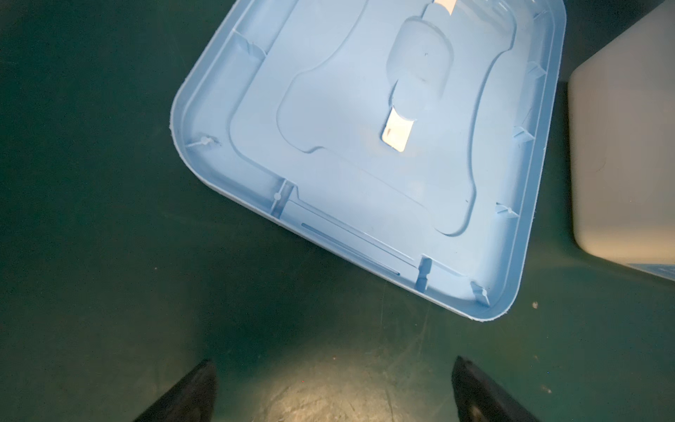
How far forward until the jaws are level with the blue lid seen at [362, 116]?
Roughly 11.6 centimetres.
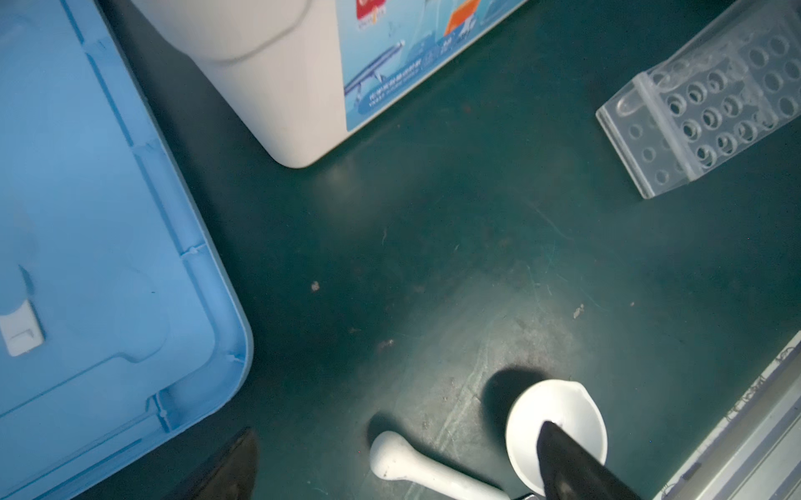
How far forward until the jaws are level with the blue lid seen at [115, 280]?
Roughly 9.3 centimetres.
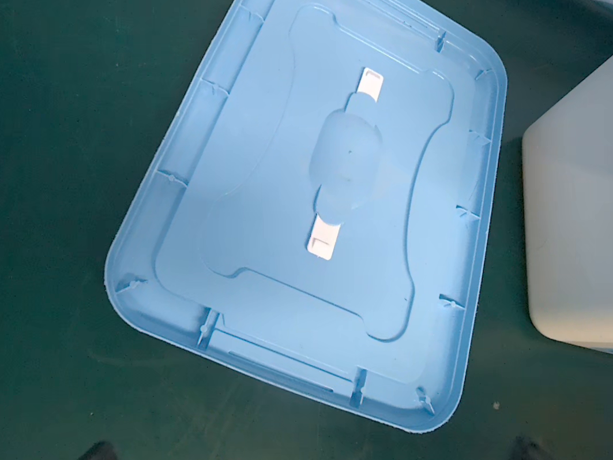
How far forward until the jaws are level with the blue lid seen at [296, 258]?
Roughly 16.7 centimetres.
